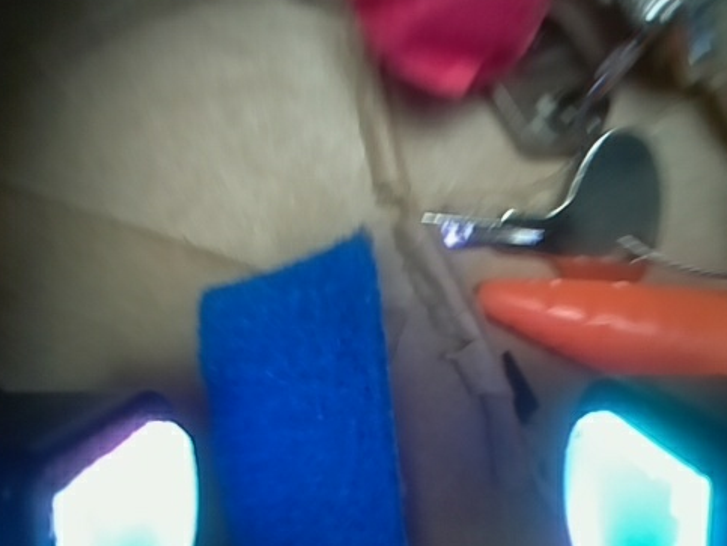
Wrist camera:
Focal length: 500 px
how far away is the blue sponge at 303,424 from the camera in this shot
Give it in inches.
2.9 in from the camera.
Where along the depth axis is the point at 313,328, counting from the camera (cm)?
7.4 cm.
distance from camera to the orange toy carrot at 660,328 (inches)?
Depth: 3.4 in.
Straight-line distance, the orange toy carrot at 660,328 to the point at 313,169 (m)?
roughly 0.068 m
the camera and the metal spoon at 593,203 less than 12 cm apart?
yes
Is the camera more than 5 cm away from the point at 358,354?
yes
